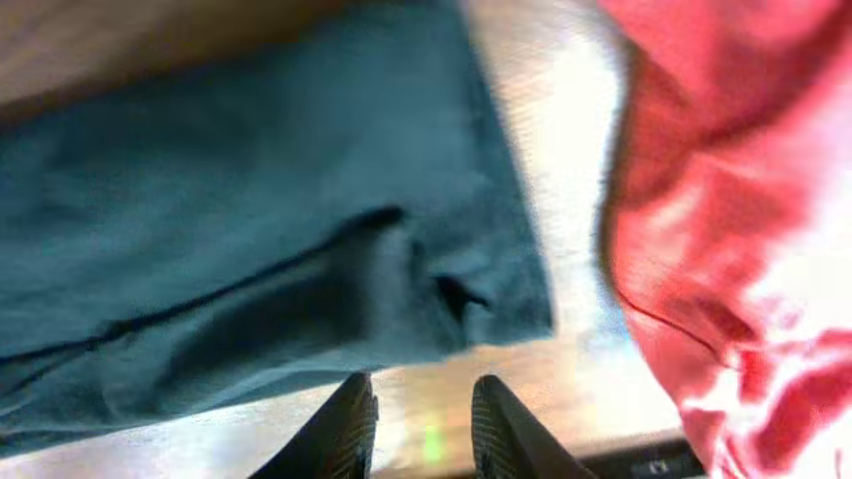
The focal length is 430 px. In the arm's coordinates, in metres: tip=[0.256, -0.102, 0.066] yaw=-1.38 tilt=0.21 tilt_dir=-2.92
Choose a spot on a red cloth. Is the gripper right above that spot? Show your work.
Red cloth: at (732, 240)
Spot straight below the gripper: (422, 217)
Offset right in the picture: about 0.088 m
Offset up in the picture: about 0.012 m, after correcting for the viewing angle (in raw pixels, the point is below the landing spot)
Picture right, in the arm's axes = (cos(yaw), sin(yaw)) = (cos(-1.38), sin(-1.38)) = (0.190, -0.982)
Picture up, in the arm's axes = (-sin(yaw), cos(yaw)) = (0.982, 0.190)
Move = offset right * picture right + offset up * picture up = 0.088 * (0.190, -0.982) + 0.012 * (0.982, 0.190) = (0.029, -0.084) m
New position = tip + move = (0.256, -0.102) + (0.029, -0.084) = (0.285, -0.186) m
Length of the move = sqrt(0.029^2 + (-0.084)^2) = 0.089 m
Lined up (within 0.02 m)? 0.089 >= 0.02, so no
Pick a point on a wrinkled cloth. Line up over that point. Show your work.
Wrinkled cloth: at (268, 240)
Spot straight below the gripper: (422, 217)
Offset right in the picture: about -0.056 m
Offset up in the picture: about -0.010 m
Picture right, in the arm's axes = (cos(yaw), sin(yaw)) = (cos(-1.38), sin(-1.38)) = (0.190, -0.982)
Picture up, in the arm's axes = (-sin(yaw), cos(yaw)) = (0.982, 0.190)
Move = offset right * picture right + offset up * picture up = -0.056 * (0.190, -0.982) + (-0.010) * (0.982, 0.190) = (-0.020, 0.053) m
New position = tip + move = (0.256, -0.102) + (-0.020, 0.053) = (0.236, -0.049) m
Length of the move = sqrt((-0.020)^2 + 0.053^2) = 0.057 m
Lined up already (within 0.02 m)? 0.057 >= 0.02, so no
